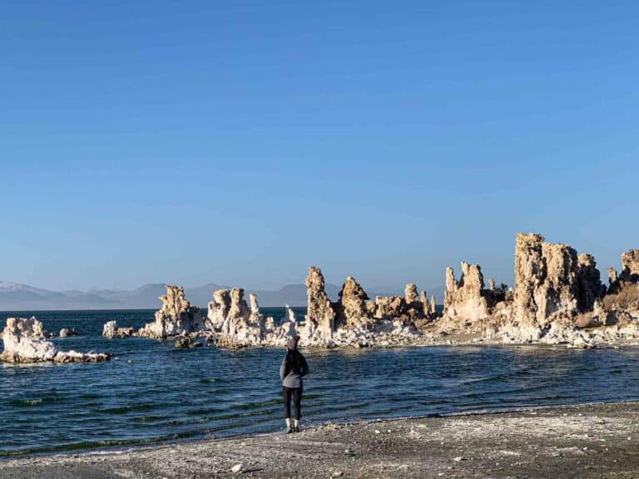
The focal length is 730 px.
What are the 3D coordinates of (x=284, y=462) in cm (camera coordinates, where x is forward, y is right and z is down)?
(1744, -84, 532)

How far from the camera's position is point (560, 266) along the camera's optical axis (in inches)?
2867

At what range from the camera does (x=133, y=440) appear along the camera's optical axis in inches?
983

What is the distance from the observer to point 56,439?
2583 centimetres

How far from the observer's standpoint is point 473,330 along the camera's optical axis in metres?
76.3

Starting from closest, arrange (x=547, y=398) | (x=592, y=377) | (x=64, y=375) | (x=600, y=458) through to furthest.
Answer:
(x=600, y=458) → (x=547, y=398) → (x=592, y=377) → (x=64, y=375)

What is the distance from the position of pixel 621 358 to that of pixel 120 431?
37.0 m

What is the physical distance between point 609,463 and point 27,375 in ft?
137

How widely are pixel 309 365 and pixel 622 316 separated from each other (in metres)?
35.3

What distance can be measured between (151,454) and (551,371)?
3063 cm

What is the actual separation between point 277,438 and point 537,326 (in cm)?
5364

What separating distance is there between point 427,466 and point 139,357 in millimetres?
54310

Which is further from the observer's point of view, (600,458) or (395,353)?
(395,353)

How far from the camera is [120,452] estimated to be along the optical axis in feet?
69.5

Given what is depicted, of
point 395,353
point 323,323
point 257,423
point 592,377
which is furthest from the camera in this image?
point 323,323

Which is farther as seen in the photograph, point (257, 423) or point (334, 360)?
point (334, 360)

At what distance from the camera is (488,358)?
54281 millimetres

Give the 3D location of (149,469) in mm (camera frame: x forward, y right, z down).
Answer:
(17484, -4066, 5497)

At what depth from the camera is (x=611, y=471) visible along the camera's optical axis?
15.3m

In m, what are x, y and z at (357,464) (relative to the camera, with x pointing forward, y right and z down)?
(16.94, 0.88, 5.21)

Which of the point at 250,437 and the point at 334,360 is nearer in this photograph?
the point at 250,437

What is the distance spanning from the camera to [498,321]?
75.5 meters

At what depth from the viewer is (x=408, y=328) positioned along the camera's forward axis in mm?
77625
